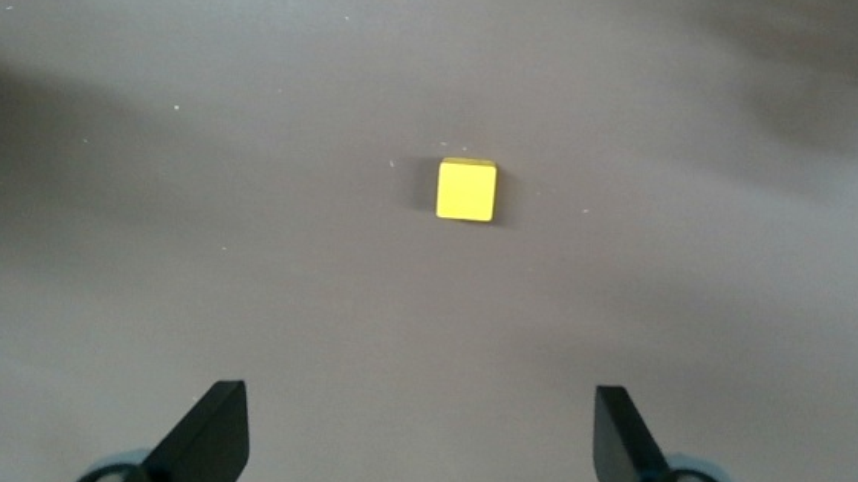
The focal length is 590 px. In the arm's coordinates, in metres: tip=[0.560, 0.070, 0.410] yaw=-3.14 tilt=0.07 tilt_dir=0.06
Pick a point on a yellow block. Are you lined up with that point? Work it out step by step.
Yellow block: at (467, 181)
Going straight down, the gripper lands at: (476, 201)
Gap right in the image: about -0.008 m
Gap up in the image: about 0.018 m
Image right, in the arm's axes = (cos(yaw), sin(yaw)) = (cos(-3.14), sin(-3.14)) = (-1.000, -0.002)
Image up, in the arm's axes = (-sin(yaw), cos(yaw)) = (0.002, -1.000)
Move = gap right * image right + gap up * image up = -0.008 * (-1.000, -0.002) + 0.018 * (0.002, -1.000) = (0.008, -0.018) m
New position = tip + move = (0.560, 0.070) + (0.008, -0.018) = (0.568, 0.052) m
Distance to move = sqrt(0.008^2 + (-0.018)^2) = 0.01970 m
Lined up (within 0.02 m)? 0.01970 < 0.02, so yes
